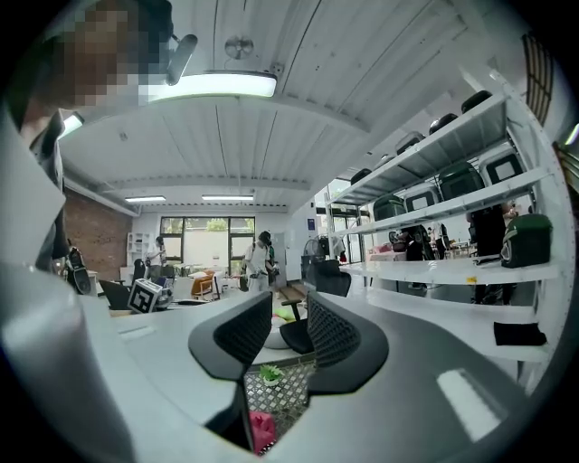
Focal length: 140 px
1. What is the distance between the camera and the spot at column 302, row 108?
46.4in
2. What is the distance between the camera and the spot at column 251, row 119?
56.8in
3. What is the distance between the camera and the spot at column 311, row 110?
47.7in
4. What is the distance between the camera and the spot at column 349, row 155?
77.3in
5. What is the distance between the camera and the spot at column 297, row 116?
57.1in
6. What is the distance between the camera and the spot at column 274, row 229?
188.8in
